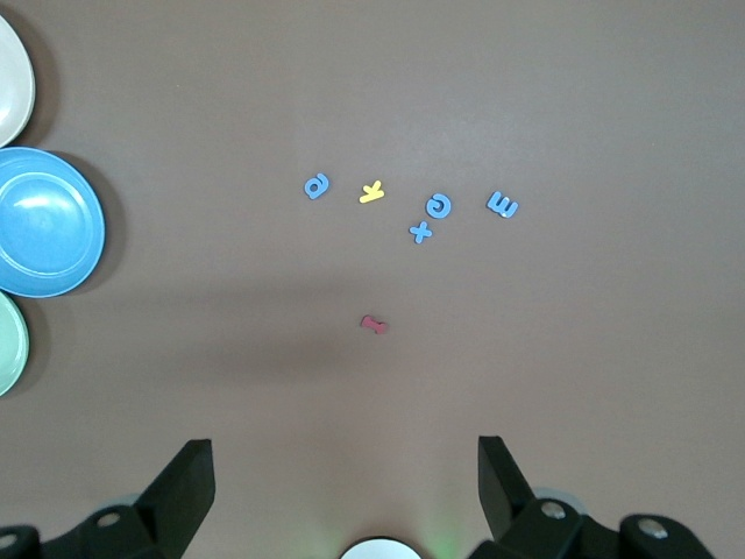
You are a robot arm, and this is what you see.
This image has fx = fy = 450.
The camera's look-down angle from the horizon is 80°.
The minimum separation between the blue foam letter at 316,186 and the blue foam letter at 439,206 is 13.4cm.
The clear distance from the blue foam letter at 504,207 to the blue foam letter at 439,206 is 5.0cm.
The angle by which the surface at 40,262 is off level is 2°.
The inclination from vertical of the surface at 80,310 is 90°.
